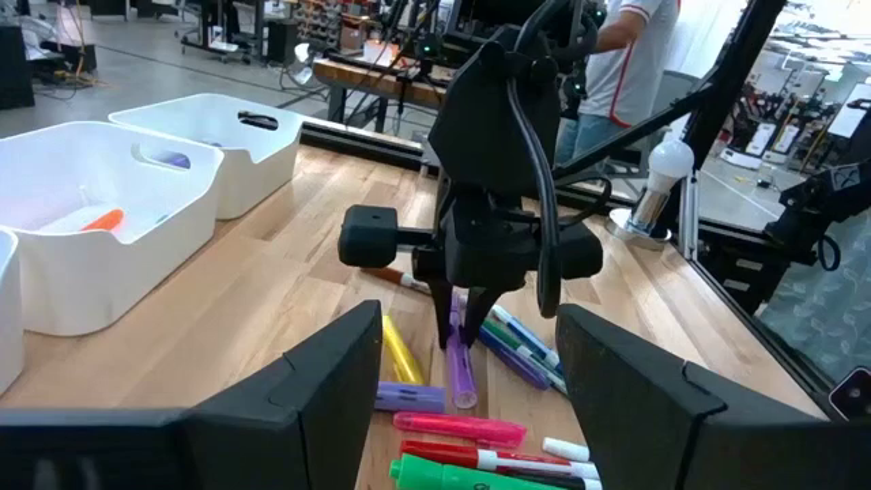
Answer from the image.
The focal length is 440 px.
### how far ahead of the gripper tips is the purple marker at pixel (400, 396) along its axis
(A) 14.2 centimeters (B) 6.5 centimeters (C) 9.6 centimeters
A

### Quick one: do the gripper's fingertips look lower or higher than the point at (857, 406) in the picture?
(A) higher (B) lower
A

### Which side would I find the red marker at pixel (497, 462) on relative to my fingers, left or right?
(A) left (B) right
B

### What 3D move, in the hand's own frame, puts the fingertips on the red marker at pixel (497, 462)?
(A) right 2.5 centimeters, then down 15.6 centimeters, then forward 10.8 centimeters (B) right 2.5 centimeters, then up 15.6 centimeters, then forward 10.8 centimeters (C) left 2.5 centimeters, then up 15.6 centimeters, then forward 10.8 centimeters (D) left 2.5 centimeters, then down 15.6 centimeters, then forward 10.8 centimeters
A

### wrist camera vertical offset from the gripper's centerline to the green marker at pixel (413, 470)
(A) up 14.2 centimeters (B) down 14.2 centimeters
B

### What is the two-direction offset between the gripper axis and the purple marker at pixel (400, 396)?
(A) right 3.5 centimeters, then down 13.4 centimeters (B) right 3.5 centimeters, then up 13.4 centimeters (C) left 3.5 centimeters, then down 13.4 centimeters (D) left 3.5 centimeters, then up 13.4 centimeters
C

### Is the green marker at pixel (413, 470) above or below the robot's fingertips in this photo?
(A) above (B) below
B

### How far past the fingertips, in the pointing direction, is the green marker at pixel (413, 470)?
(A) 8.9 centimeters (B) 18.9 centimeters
A

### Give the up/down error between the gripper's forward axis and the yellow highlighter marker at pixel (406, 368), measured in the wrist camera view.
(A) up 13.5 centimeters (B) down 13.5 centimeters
B

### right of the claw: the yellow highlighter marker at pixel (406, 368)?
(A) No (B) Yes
A

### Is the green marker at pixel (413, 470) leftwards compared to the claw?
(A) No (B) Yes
B

